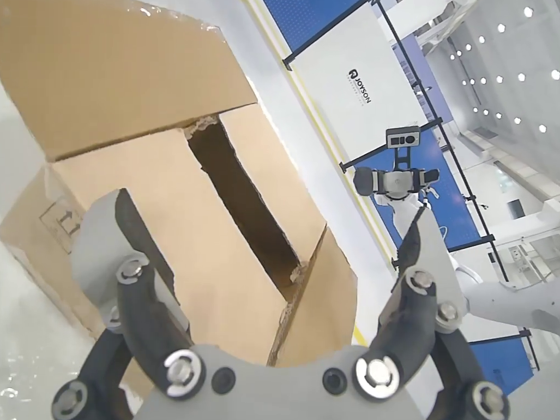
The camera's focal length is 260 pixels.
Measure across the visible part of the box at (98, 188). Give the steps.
Physical size ~ 32.8 cm
Edges: (3, 241), (256, 102)
Size in the image = sqrt((256 - 3)**2 + (241 - 102)**2) = 289 px
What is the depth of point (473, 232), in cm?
295.6
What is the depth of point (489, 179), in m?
5.440
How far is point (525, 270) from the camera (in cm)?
492.1
